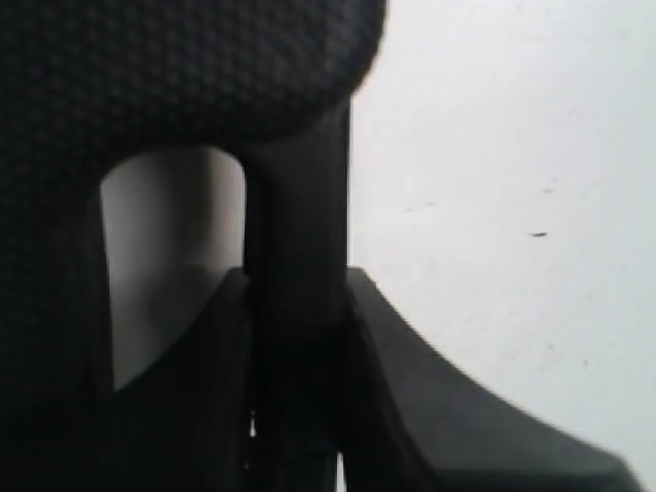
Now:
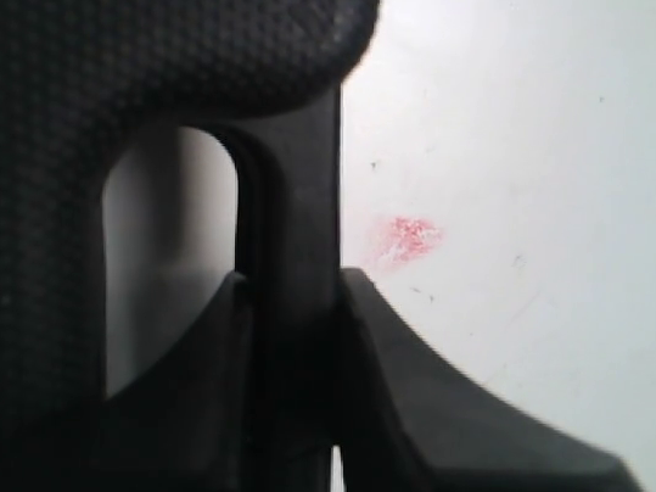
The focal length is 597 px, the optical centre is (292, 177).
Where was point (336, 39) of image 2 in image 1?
moved
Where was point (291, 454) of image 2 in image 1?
moved
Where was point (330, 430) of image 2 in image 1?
on the gripper
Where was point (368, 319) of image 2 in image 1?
on the gripper
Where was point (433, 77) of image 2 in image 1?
out of view
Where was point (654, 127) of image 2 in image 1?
out of view
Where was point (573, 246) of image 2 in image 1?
out of view
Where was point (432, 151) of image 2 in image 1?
out of view
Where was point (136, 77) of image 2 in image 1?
moved
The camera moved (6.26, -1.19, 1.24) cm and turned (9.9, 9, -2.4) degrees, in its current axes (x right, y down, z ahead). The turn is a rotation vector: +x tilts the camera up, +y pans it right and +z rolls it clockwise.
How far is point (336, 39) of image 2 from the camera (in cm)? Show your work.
Match in image 1: it moved, so can't triangulate
Depth: about 7.5 cm
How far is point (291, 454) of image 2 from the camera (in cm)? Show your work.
Match in image 1: it moved, so can't triangulate
Depth: about 10.3 cm
